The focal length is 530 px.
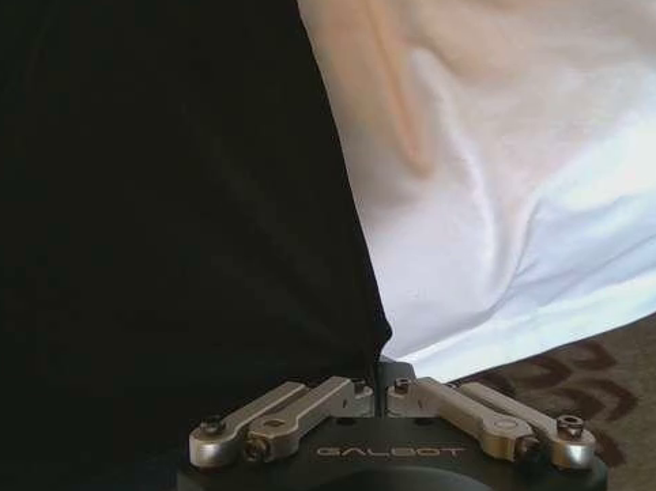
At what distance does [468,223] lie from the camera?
294 mm

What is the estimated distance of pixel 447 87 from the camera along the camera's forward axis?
280 millimetres

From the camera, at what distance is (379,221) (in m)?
0.290

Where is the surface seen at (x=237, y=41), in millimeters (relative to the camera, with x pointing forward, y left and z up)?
(295, 50, 112)

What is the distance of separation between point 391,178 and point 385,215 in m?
0.020

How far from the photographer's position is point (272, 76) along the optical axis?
0.288 meters

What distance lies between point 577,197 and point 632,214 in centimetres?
3.8

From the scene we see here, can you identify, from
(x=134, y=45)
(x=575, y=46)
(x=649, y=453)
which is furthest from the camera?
(x=649, y=453)

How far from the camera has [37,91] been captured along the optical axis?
0.990 ft

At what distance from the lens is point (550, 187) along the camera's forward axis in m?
0.281

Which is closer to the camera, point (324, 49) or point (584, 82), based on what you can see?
point (584, 82)

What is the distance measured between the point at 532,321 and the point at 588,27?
221 millimetres

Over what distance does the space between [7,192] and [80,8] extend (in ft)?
0.371

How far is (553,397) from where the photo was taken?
804 millimetres

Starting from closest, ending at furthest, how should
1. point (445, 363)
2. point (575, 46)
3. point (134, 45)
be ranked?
point (575, 46) < point (134, 45) < point (445, 363)

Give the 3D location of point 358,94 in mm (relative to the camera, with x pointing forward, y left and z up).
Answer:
(294, -17, 83)

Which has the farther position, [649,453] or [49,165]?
[649,453]

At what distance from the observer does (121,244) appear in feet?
0.943

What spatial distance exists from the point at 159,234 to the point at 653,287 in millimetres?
351

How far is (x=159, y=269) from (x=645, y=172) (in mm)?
264

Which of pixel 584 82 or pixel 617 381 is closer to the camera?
pixel 584 82

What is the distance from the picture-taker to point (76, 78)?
30.2 centimetres

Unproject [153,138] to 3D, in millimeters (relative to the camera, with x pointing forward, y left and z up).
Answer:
(291, 94, 58)
